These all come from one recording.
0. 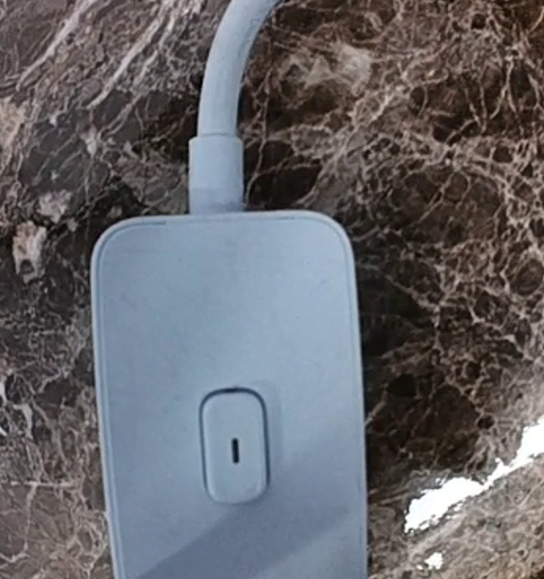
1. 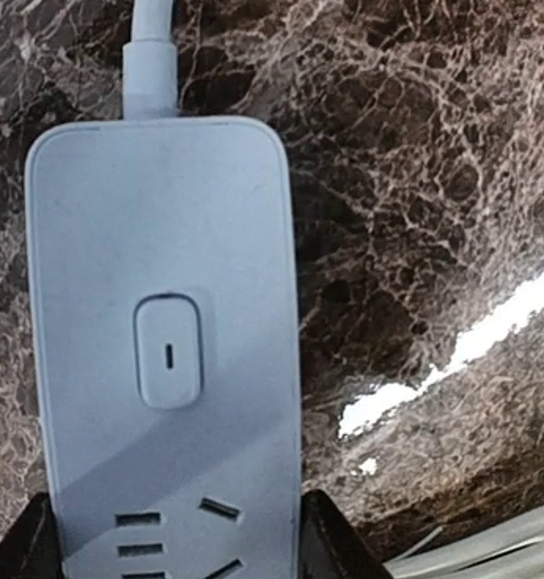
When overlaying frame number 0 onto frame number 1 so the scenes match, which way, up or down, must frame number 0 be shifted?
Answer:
up
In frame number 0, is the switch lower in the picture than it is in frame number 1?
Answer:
yes
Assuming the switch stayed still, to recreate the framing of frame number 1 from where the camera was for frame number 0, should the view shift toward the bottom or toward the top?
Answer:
toward the bottom
